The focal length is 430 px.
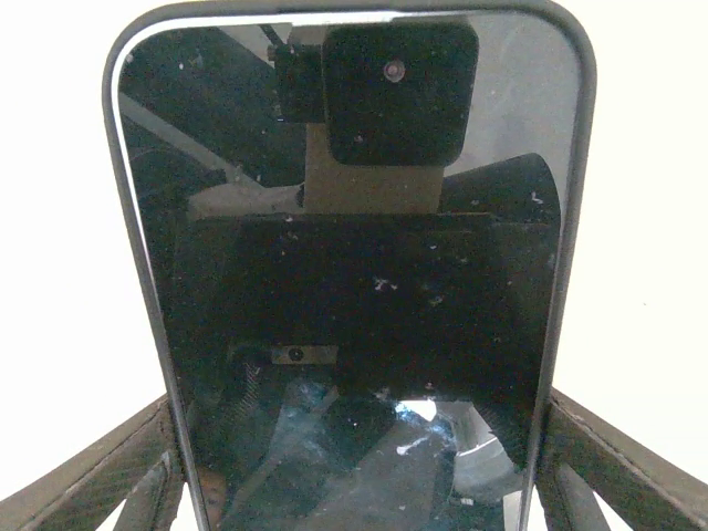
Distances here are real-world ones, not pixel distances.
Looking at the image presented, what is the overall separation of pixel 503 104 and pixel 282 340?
2.27 inches

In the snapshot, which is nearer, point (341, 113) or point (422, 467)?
point (341, 113)

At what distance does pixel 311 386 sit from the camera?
8.7 cm

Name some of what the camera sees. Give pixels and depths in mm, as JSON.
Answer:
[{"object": "phone", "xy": [354, 277], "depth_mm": 80}]

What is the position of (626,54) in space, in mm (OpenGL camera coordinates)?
(51, 38, -79)

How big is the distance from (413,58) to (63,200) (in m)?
0.079

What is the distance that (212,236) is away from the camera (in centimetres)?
7.8

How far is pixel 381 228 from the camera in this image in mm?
77

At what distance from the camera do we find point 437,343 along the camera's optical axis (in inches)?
3.29

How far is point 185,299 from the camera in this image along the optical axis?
81 millimetres

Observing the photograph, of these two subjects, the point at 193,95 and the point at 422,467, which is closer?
the point at 193,95

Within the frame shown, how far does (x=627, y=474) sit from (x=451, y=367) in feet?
0.105

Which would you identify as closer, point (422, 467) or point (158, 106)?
point (158, 106)

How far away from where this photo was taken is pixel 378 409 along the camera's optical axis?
8.8 cm

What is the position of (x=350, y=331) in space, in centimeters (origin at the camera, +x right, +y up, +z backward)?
(0.0, -1.3, -8.3)

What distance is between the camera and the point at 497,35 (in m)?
0.067

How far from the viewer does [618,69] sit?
0.261 ft

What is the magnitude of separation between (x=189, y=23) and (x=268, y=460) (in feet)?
0.281
